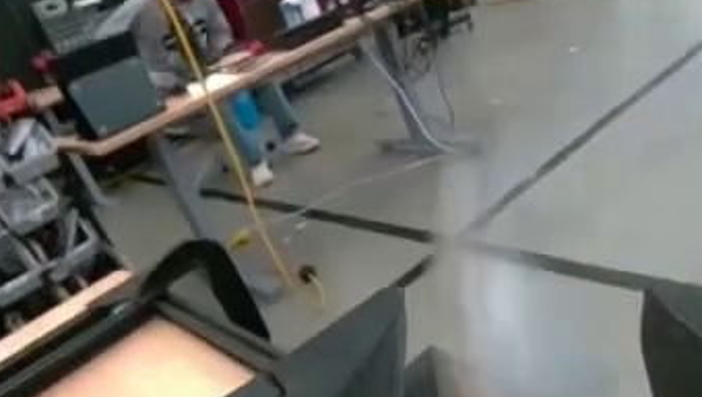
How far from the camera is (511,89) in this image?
11.853 ft

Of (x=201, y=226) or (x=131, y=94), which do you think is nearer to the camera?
(x=131, y=94)

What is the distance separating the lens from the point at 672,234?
6.151 feet

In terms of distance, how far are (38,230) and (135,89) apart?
1.657ft

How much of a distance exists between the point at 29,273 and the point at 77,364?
1615 millimetres

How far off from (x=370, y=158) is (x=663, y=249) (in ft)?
6.036

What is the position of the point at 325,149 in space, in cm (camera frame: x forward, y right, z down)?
(382.6, -12.6, -27.2)

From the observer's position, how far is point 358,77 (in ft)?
16.897

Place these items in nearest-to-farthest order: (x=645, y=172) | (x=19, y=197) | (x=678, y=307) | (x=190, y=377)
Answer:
(x=678, y=307), (x=190, y=377), (x=19, y=197), (x=645, y=172)

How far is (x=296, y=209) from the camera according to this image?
125.01 inches

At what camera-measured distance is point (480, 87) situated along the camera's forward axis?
12.503 feet

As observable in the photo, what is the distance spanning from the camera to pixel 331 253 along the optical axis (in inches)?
103.57

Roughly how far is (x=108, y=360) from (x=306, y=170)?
3020mm

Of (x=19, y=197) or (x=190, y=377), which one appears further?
(x=19, y=197)

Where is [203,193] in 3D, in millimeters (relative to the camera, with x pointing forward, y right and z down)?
(3822, -783, -28)

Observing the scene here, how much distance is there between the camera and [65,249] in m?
2.175

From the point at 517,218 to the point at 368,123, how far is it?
6.039ft

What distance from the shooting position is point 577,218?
2.167 meters

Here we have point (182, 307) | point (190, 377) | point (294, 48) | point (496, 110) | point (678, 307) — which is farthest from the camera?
point (496, 110)

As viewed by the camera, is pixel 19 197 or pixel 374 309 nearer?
pixel 374 309

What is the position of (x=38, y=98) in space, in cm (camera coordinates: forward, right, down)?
(220.3, -93.7, -30.6)

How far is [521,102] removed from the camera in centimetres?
334.6

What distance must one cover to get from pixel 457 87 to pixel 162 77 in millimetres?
2087
